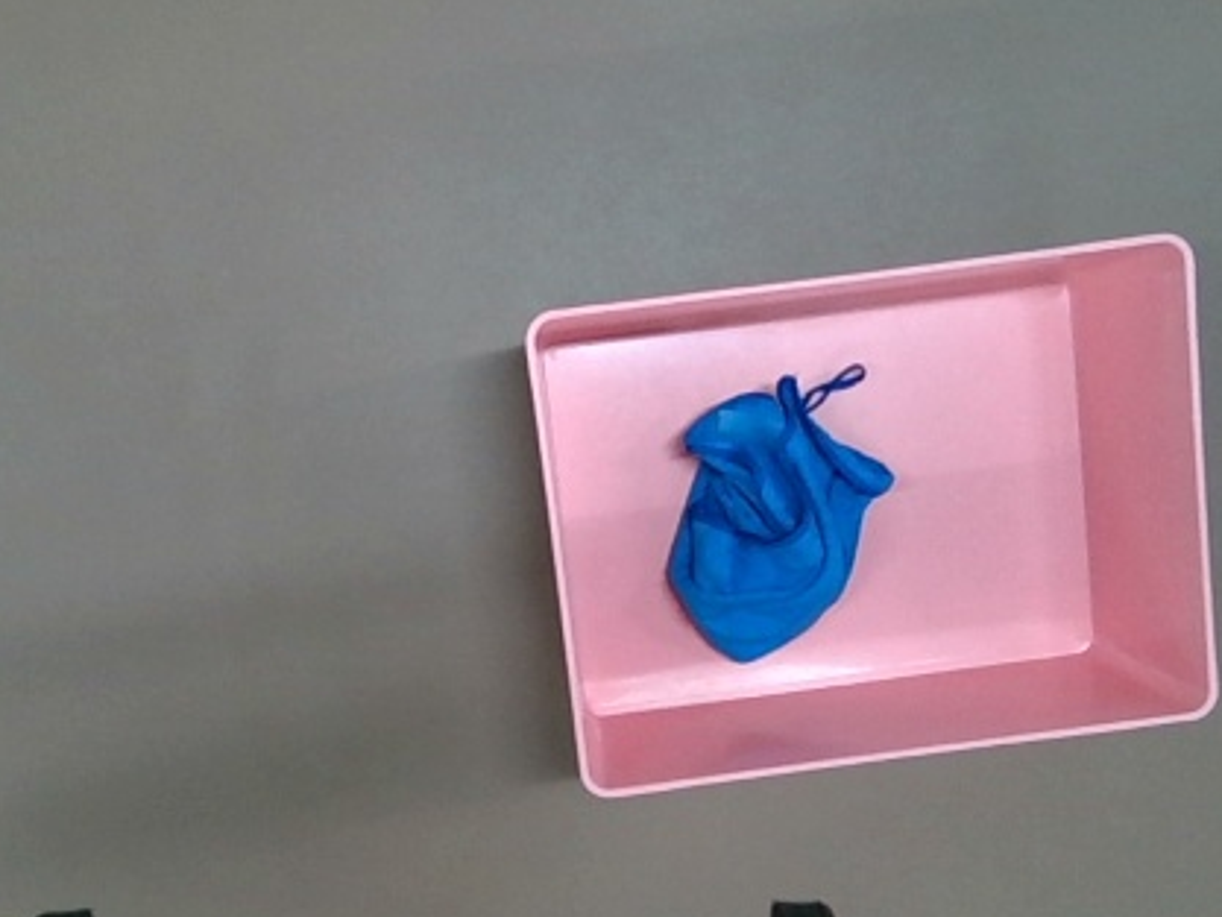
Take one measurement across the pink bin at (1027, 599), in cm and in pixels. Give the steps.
Actual size ~ 32.9 cm
Edge pixels: (556, 557), (1202, 476)
Size in pixels = sqrt((1202 - 556)**2 + (557 - 476)**2) = 651 px
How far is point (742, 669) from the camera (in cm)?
65.3
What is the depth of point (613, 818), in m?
0.664
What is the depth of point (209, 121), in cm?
61.4
